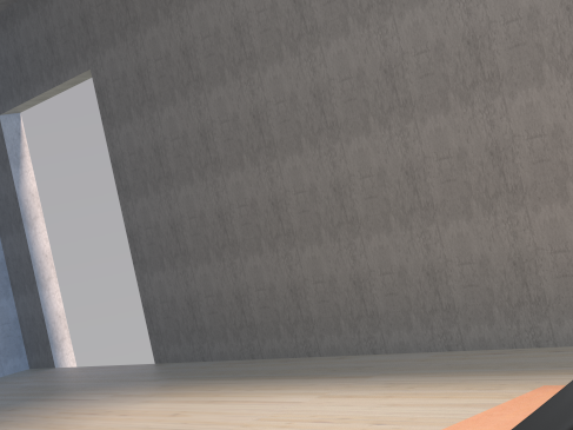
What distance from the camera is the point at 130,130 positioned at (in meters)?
6.82

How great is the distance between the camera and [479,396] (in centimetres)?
400

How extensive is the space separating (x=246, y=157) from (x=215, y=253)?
27.4 inches

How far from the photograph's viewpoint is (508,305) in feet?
15.9

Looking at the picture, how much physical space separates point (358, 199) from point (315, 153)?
0.37 m

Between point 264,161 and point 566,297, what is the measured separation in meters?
1.95

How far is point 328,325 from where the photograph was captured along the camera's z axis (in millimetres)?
5737

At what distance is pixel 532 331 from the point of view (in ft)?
15.7

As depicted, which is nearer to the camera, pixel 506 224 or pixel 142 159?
pixel 506 224

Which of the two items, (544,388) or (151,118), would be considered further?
(151,118)

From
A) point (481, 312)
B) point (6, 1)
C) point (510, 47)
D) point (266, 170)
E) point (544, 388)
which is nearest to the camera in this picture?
point (544, 388)

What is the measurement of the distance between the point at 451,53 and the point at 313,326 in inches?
68.9

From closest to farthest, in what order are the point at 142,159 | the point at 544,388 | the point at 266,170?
the point at 544,388 < the point at 266,170 < the point at 142,159

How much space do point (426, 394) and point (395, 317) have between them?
3.78ft

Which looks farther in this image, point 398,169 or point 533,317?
point 398,169

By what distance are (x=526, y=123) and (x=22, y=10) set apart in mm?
4303

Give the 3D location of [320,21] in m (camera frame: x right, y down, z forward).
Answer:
(0.17, -0.98, 5.43)

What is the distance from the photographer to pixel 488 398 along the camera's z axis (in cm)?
393

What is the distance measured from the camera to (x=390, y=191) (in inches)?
207

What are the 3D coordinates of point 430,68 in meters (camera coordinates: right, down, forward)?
(0.65, -0.67, 4.97)

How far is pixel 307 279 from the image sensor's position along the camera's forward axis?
5800mm

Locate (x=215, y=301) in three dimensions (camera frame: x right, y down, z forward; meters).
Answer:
(-0.44, 0.53, 6.44)

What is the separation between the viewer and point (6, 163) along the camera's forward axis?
816cm
